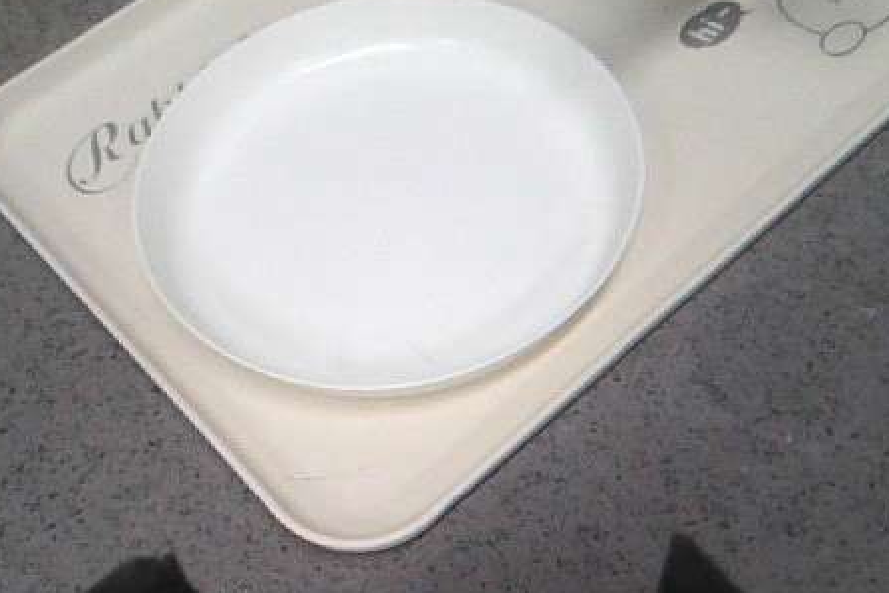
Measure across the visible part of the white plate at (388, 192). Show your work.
Actual size ≈ 18.3 cm
Edges: (136, 194), (641, 194)
Size in the image = 641 − 136 = 505 px
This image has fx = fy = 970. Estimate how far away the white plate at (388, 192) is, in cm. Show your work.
Distance = focal length × actual size ÷ size in the image = 970 × 18.3 ÷ 505 = 35.2 cm
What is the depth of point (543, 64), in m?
0.384
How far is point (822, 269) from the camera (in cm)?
33.7
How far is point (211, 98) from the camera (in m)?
0.384
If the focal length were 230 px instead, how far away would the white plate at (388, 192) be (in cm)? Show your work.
Distance = focal length × actual size ÷ size in the image = 230 × 18.3 ÷ 505 = 8.3 cm
